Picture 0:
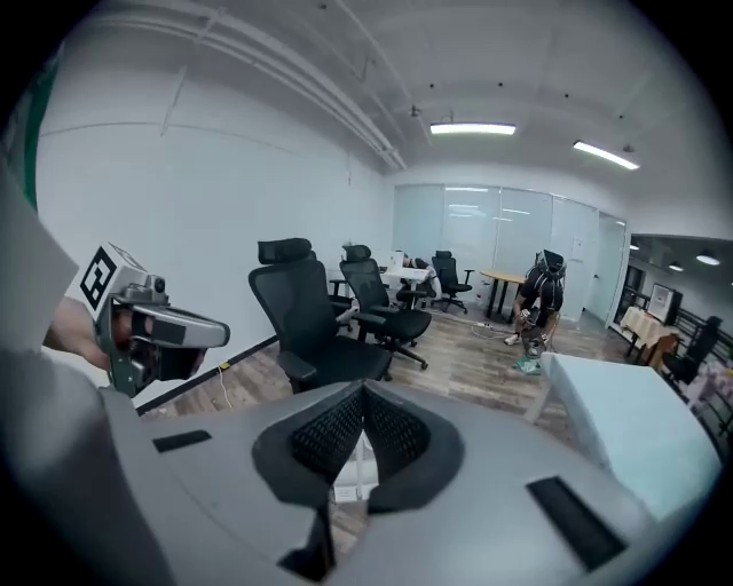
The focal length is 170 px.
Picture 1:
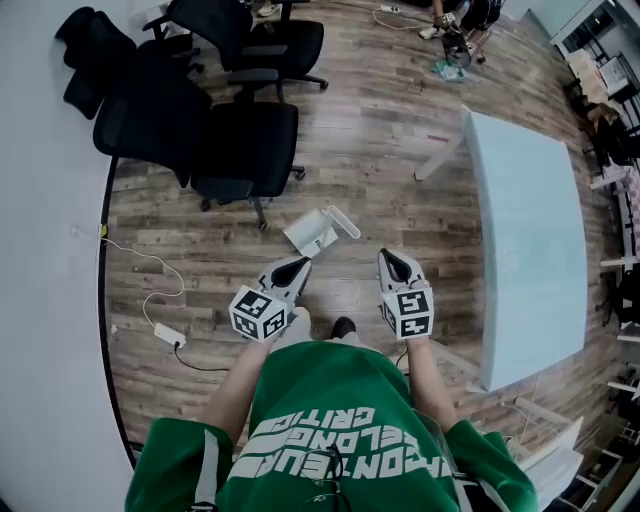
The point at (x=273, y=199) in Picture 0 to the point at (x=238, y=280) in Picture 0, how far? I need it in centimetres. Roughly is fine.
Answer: ~87 centimeters
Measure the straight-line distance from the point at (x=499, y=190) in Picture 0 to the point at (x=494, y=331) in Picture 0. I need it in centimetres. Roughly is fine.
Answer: Estimated: 262 centimeters.
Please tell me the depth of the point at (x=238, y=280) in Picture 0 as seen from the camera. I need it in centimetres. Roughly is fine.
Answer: That's 136 centimeters.
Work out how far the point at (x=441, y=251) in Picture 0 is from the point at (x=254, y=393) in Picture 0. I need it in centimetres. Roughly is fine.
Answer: About 349 centimeters.
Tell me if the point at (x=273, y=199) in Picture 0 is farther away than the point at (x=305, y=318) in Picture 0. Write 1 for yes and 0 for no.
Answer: 1
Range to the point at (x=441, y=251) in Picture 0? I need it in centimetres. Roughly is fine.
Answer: The depth is 313 centimeters.
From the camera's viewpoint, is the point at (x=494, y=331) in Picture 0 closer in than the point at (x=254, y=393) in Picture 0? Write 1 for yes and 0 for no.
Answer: 0
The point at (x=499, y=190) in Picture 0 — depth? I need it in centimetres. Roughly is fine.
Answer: 247 centimeters.
